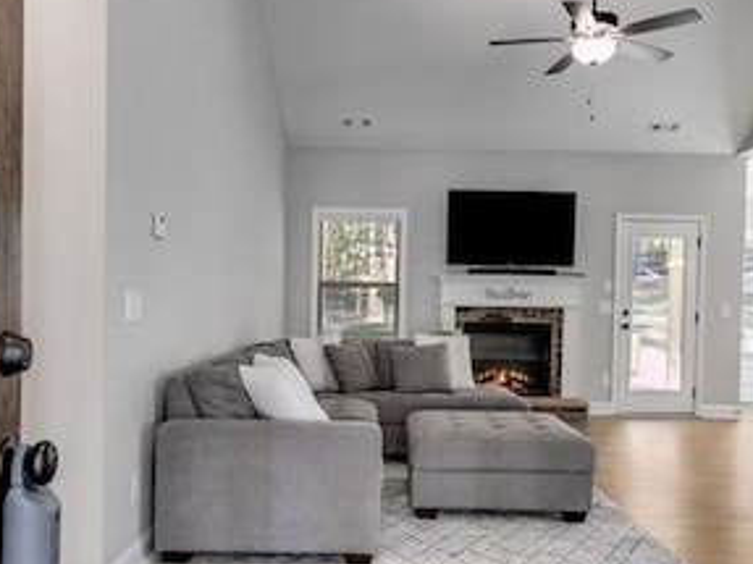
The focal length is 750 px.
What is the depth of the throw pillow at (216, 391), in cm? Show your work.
Edge pixels: (185, 374), (257, 416)
Actual size ≈ 36.9 cm
Size in pixels = √((257 − 185)² + (416 − 374)²) = 83 px
Distance = focal length × actual size / size in pixels = 750 × 36.9 / 83 = 333.4 cm
